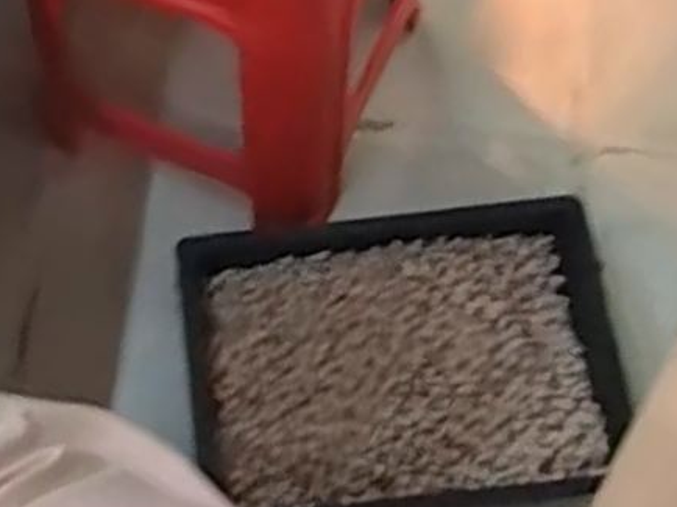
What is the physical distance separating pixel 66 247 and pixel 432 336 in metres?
0.421

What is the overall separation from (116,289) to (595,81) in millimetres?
646

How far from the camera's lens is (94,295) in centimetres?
121.8

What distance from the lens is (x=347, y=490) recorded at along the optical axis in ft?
3.784

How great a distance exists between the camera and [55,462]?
0.572 m

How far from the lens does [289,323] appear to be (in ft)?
3.956

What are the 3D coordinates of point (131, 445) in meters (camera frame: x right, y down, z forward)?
(-0.115, 0.107, 0.599)

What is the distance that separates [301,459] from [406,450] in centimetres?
11.1

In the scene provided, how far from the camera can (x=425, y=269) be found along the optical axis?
47.11 inches

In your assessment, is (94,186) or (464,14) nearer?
(94,186)

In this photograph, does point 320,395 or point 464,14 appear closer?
point 320,395

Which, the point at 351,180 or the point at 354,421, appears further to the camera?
the point at 351,180

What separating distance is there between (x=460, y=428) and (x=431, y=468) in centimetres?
5.3

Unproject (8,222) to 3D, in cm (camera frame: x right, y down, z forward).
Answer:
(-36.8, -3.4, 118.0)

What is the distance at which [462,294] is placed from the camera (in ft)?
3.906

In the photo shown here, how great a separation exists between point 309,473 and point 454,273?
0.266m

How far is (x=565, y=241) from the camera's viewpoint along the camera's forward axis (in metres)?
1.238

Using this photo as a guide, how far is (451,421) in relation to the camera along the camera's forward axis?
1.162m

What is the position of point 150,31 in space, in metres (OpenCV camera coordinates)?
(-0.229, -0.271, 1.296)

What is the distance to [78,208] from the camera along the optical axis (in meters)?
1.207

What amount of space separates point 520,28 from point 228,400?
62.0cm

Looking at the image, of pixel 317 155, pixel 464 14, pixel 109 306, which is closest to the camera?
pixel 317 155

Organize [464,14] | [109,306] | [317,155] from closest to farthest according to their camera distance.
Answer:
[317,155], [109,306], [464,14]
